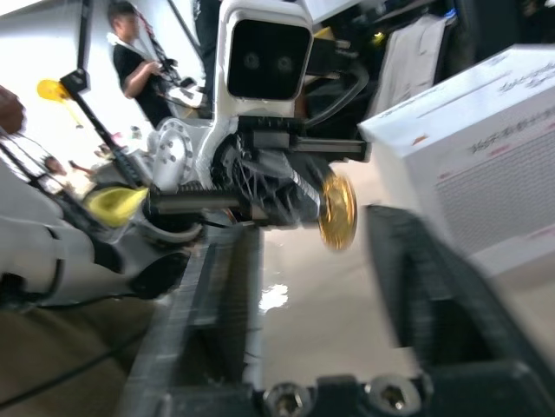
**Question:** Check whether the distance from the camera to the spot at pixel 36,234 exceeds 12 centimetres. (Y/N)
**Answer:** Y.

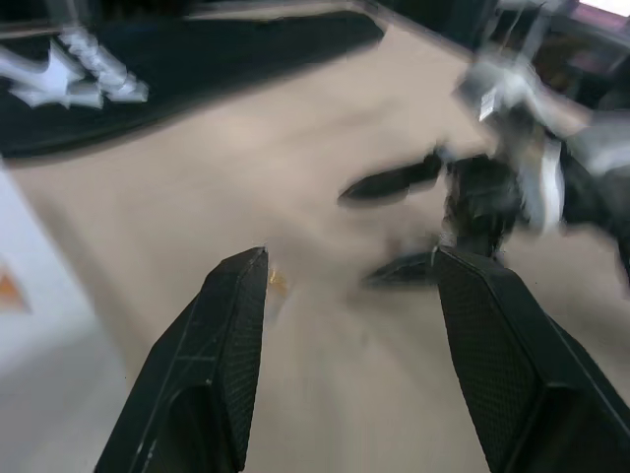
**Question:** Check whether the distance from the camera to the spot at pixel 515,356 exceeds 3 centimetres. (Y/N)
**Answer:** Y.

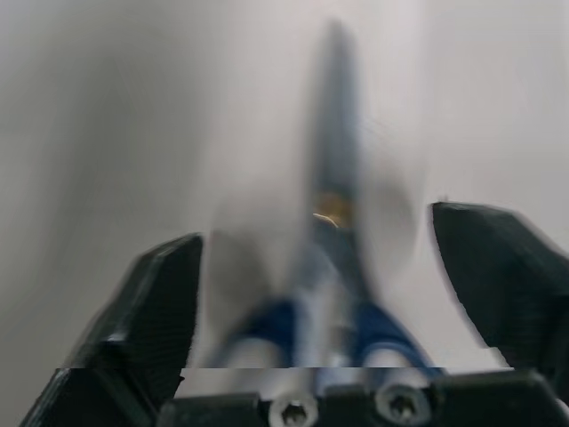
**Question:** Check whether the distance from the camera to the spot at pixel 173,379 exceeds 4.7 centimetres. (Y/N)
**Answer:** Y.

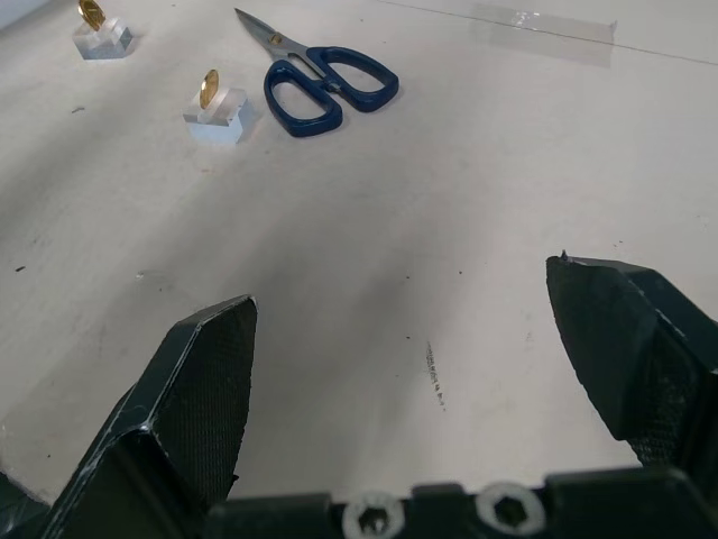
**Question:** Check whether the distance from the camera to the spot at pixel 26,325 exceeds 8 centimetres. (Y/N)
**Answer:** Y.

